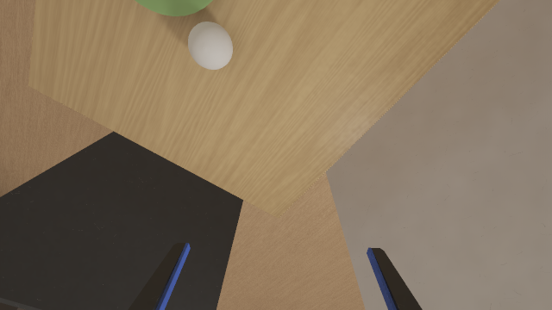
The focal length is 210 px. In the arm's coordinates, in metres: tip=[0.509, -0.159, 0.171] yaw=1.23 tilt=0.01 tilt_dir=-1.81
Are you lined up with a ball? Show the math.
Ball: at (210, 46)
Where the gripper would land: (282, 102)
Error right in the picture ≈ -0.089 m
Error up in the picture ≈ 0.084 m
Picture right, in the arm's axes = (cos(yaw), sin(yaw)) = (cos(1.23), sin(1.23)) = (0.334, 0.942)
Picture up, in the arm's axes = (-sin(yaw), cos(yaw)) = (-0.942, 0.334)
Move = error right × picture right + error up × picture up = -0.089 × (0.334, 0.942) + 0.084 × (-0.942, 0.334) = (-0.109, -0.056) m
Goal = tip + move = (0.509, -0.159) + (-0.109, -0.056) = (0.400, -0.215) m
Distance to move = √((-0.109)² + (-0.056)²) = 0.123 m
Lined up (within 0.02 m)? 0.123 ≥ 0.02, so no
